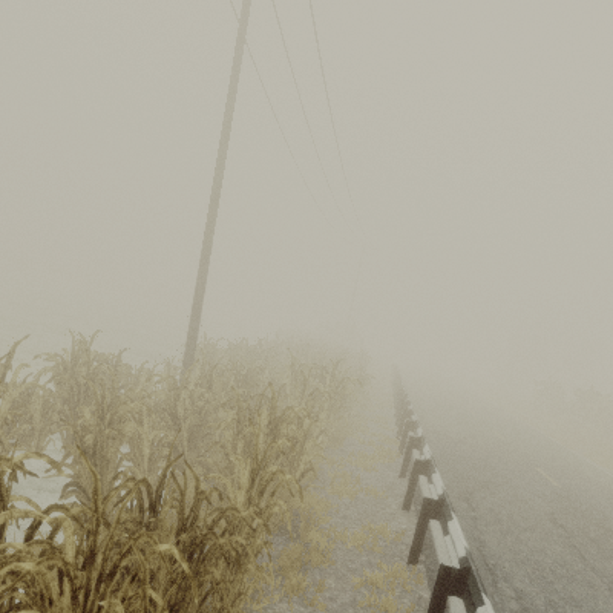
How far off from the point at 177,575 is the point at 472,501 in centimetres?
709

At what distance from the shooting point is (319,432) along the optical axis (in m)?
9.19

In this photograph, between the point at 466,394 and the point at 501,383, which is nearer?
the point at 466,394

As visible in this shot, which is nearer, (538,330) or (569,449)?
(569,449)

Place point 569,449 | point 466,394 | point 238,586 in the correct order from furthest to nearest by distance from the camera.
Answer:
point 466,394 → point 569,449 → point 238,586

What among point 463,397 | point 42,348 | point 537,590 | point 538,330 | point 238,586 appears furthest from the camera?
point 538,330

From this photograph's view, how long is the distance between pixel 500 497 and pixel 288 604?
20.8 ft

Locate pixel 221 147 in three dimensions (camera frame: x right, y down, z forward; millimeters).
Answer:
(-2204, -4156, 14112)

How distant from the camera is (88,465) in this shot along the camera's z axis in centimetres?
242

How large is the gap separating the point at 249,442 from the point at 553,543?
5282mm

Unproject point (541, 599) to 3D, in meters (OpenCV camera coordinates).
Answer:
(2.83, 3.54, 5.30)

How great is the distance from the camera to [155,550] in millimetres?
2268

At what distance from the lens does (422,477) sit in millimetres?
9863

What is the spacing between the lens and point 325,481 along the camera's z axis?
8.70 meters

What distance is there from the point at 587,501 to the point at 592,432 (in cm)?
2105

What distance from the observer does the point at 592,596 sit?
5576 millimetres

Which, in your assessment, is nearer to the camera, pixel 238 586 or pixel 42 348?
pixel 238 586

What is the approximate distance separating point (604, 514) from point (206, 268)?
11.5 metres

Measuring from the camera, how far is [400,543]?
6603mm
